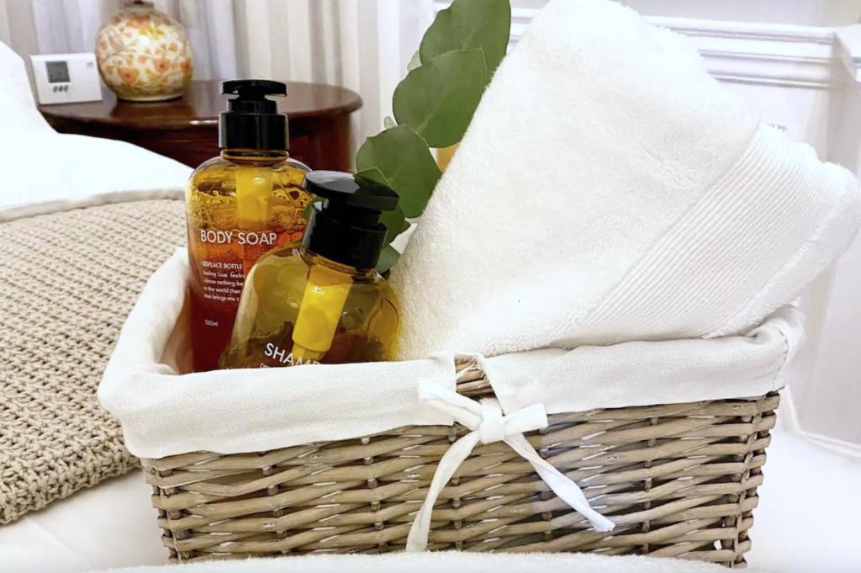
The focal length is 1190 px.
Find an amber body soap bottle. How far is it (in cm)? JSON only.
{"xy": [240, 209], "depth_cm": 78.7}
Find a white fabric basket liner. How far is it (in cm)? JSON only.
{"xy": [398, 384], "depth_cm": 65.9}
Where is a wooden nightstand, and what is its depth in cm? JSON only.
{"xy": [202, 122], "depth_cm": 166.4}
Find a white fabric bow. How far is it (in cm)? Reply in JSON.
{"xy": [491, 433], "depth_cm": 66.6}
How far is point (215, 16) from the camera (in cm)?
202.6
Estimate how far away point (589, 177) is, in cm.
69.5
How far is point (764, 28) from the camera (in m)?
1.50
